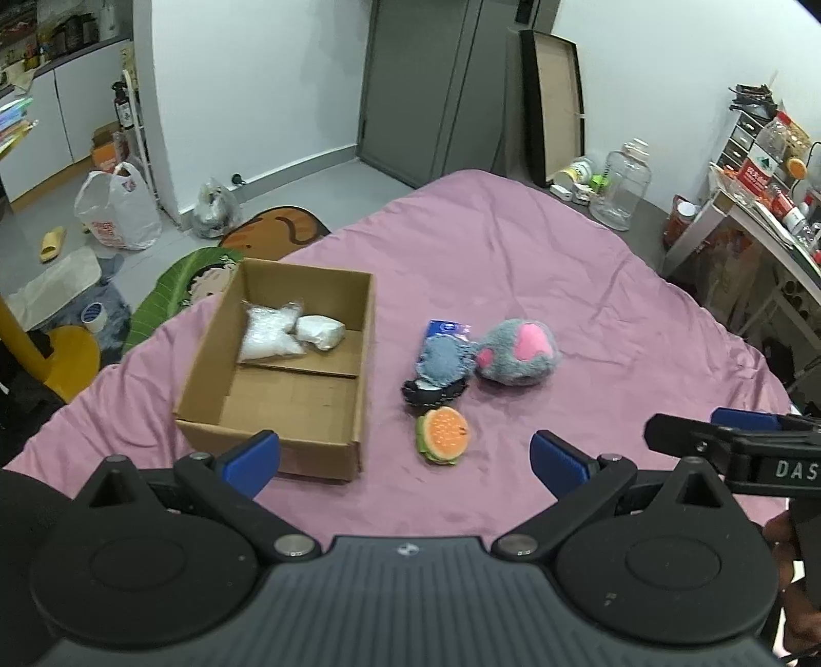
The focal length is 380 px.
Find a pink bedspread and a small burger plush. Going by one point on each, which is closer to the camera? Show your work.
Pink bedspread: at (564, 287), depth ≈ 54.6 cm
Small burger plush: at (444, 436), depth ≈ 35.4 cm
Compare the depths: 35.4 < 54.6
Answer: small burger plush
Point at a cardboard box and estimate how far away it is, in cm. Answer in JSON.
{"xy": [287, 410], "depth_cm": 37.1}
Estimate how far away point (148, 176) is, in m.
1.123
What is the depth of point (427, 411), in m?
0.396
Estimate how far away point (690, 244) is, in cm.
64.5
